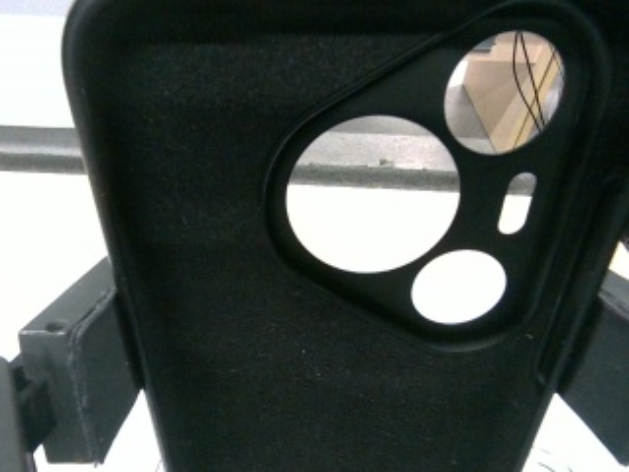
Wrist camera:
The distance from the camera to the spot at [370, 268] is 9.8 inches.
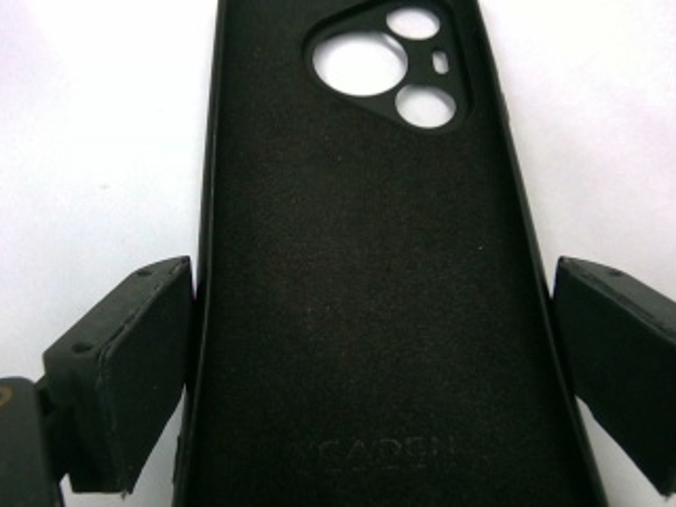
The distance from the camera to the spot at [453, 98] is 5.4 inches.
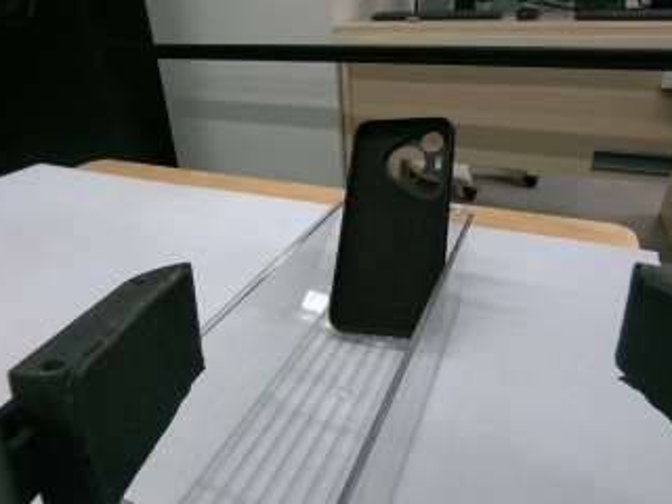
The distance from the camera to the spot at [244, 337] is 9.8 inches.
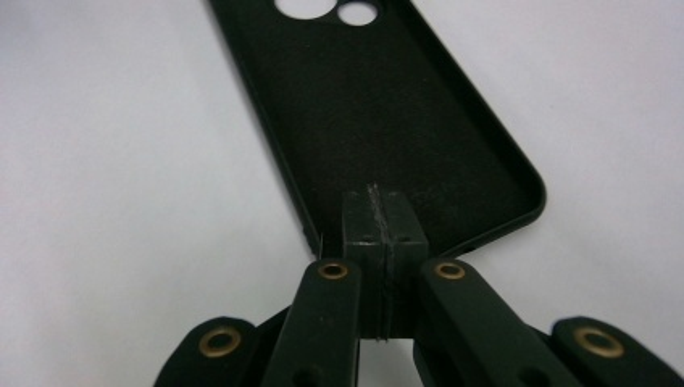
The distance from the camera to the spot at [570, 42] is 6.2 inches.
